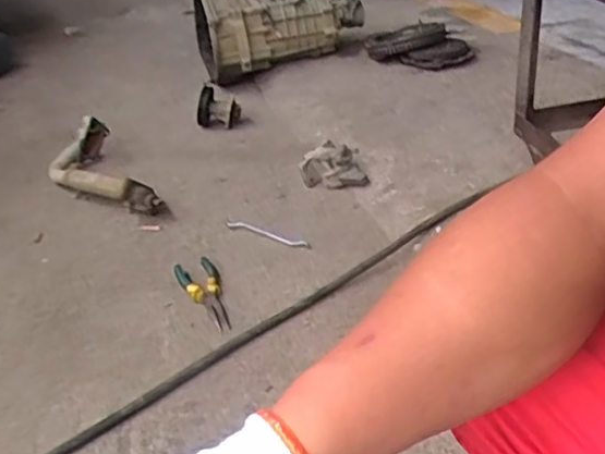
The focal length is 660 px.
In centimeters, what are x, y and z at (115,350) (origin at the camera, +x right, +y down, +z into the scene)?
(-29.1, 19.1, 104.1)

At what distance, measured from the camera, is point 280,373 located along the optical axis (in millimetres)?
959

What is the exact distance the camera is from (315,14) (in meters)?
1.96

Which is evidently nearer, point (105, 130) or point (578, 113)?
point (578, 113)

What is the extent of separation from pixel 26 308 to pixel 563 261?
1028mm

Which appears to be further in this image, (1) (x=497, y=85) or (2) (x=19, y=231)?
(1) (x=497, y=85)

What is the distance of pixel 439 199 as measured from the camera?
125.4 cm

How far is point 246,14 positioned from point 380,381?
1.72 metres

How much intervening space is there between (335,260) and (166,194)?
48.7 centimetres

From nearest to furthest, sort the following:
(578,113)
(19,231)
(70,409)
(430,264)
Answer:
(430,264) → (70,409) → (578,113) → (19,231)

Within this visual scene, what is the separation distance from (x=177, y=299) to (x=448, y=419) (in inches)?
33.20

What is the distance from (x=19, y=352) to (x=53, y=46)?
1.95 m

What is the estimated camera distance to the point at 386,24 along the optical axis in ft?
8.92

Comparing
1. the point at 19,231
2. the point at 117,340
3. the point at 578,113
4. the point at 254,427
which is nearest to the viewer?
the point at 254,427

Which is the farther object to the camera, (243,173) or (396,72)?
(396,72)

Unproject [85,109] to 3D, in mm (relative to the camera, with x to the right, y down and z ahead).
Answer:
(-616, -335, 1900)

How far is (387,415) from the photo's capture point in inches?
12.61

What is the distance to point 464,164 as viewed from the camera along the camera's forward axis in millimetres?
1342

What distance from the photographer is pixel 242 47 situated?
1.91m

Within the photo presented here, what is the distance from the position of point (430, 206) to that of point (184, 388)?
0.57 m

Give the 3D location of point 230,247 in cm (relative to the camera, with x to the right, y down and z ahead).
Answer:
(-13.3, 3.8, 122.9)

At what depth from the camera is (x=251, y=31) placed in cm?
188.9

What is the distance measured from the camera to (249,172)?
1.50m
